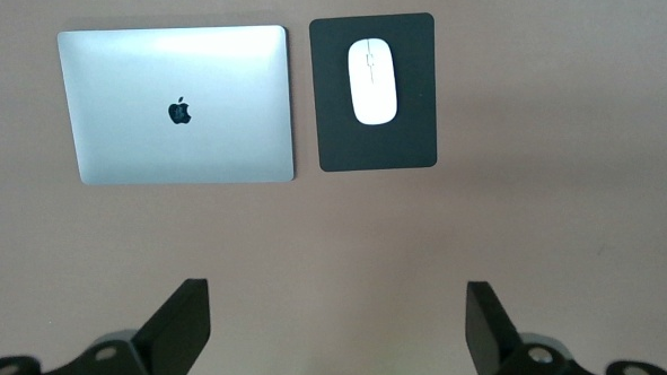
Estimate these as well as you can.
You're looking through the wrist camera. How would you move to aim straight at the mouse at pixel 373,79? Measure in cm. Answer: The offset is 2.0 cm right and 10.2 cm up.
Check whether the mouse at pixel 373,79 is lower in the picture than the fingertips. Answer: No.
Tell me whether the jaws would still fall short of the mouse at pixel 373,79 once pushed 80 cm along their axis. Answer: No
